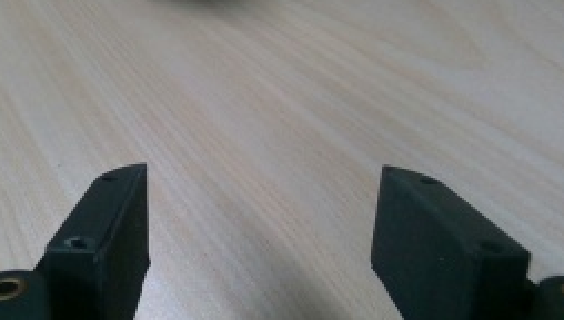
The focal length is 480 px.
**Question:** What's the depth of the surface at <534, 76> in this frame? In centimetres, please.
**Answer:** ~15.5 cm

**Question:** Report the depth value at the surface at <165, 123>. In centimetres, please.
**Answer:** ~17.3 cm

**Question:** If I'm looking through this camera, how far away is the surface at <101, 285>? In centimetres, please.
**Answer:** ~6.6 cm

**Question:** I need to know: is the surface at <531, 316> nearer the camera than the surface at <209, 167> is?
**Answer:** Yes

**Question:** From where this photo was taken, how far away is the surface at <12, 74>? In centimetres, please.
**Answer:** ~20.3 cm

